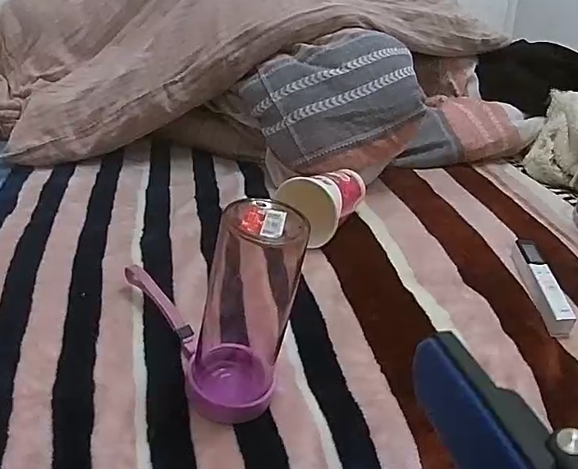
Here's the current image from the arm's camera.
camera range to the surface at (280, 375) (centimetres) = 41
sensor-to-surface at (83, 30) distance (centimetres) = 78
the surface at (311, 0) distance to camera (centimetres) = 73
